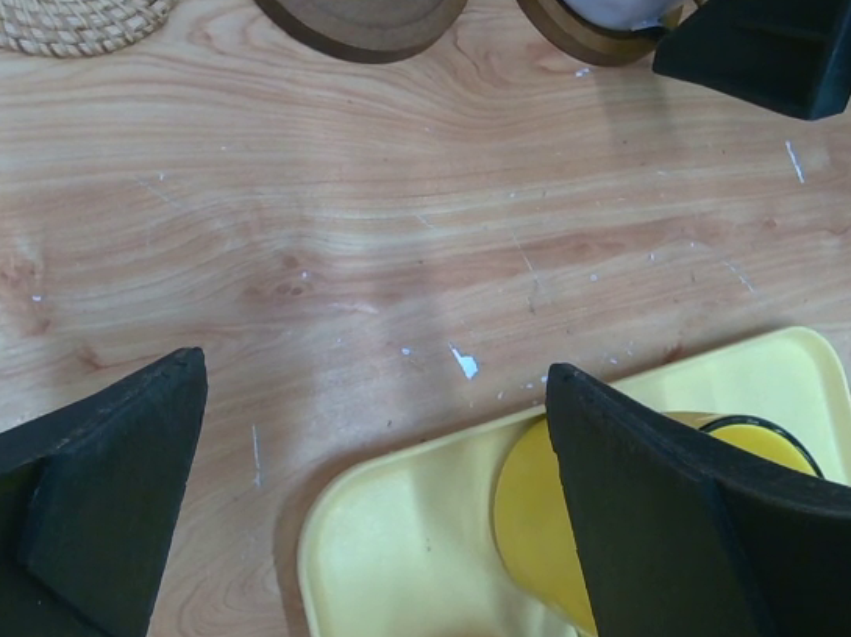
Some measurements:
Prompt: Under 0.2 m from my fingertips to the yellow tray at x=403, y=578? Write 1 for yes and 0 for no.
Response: 1

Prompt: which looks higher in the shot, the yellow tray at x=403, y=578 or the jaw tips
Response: the jaw tips

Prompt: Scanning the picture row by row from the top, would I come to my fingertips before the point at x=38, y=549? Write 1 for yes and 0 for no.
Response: 1

